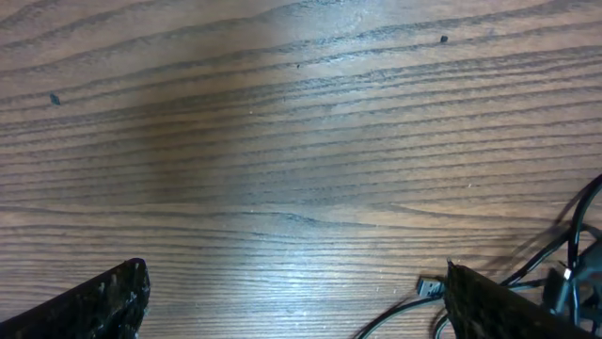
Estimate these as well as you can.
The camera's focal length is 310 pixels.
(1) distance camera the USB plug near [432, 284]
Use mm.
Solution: 214mm
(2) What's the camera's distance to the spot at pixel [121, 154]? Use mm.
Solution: 166mm
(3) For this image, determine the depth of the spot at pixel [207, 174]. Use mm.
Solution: 174mm
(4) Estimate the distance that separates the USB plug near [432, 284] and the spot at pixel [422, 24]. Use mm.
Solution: 169mm
